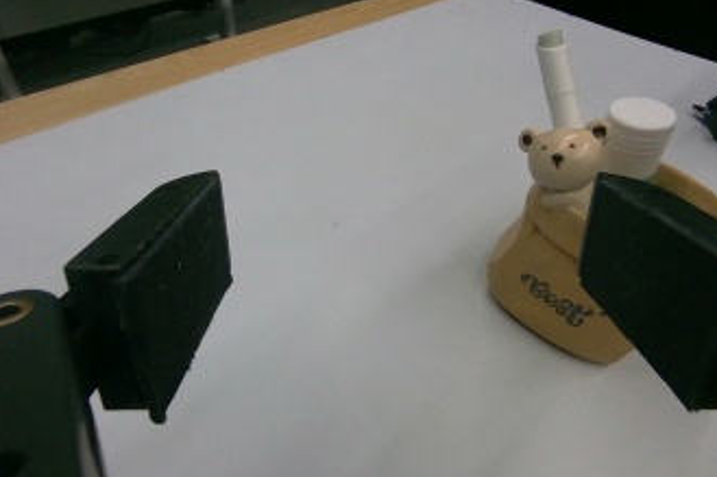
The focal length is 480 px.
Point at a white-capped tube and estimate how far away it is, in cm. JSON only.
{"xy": [639, 129], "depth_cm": 18.5}
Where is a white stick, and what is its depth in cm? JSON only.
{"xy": [563, 77], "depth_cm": 20.2}
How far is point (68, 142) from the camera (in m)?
0.333
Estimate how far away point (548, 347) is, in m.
0.231
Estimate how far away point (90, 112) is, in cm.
39.3
